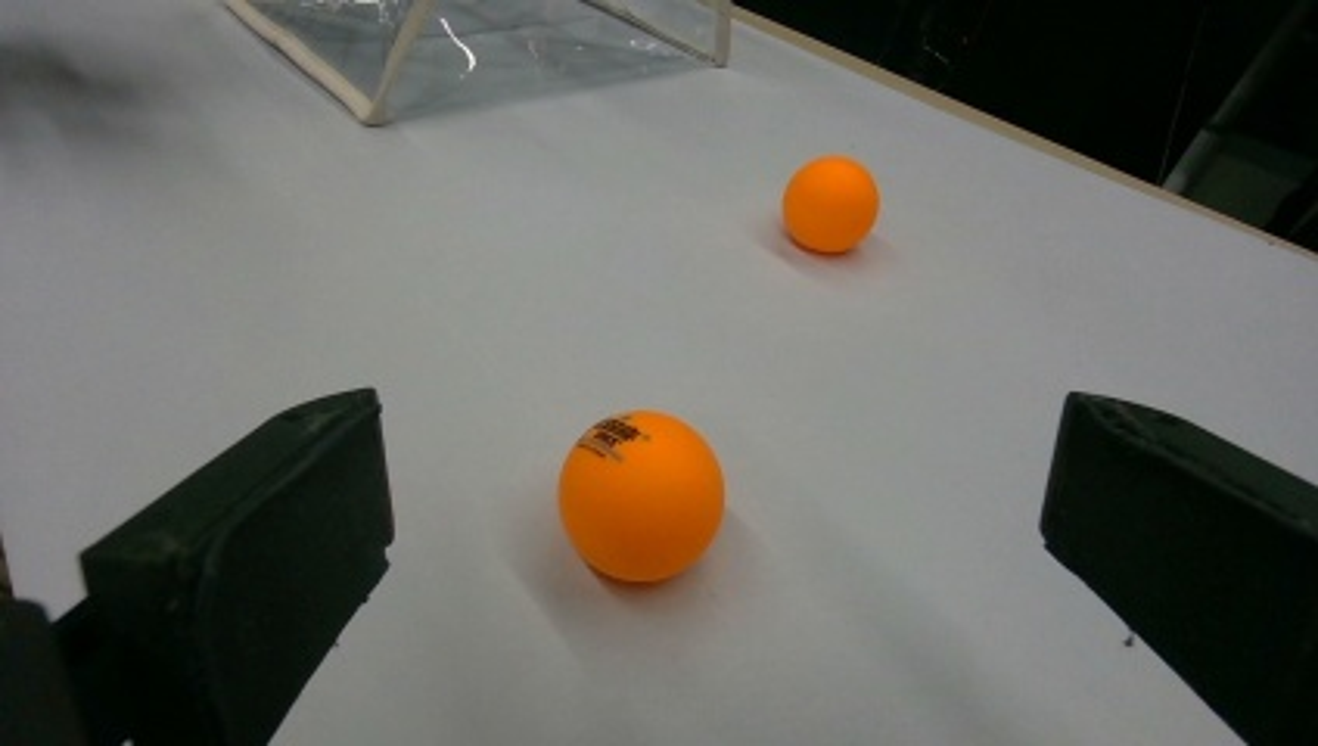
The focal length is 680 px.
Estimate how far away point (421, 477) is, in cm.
18.0
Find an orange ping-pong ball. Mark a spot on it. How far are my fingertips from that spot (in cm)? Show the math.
Where the fingertips would meet: at (710, 424), depth ≈ 11.2 cm
Orange ping-pong ball: at (641, 474), depth ≈ 14.3 cm
Forward = object depth − fingertip depth = 14.3 − 11.2 = 3.1 cm
Right of the fingertips ≈ -1.2 cm
Down from the fingertips ≈ 1.3 cm
Distance = √(forward² + right² + down²) = √(3.1² + (-1.2)² + 1.3²) = 3.6 cm
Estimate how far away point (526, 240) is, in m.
0.270
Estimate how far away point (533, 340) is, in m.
0.226
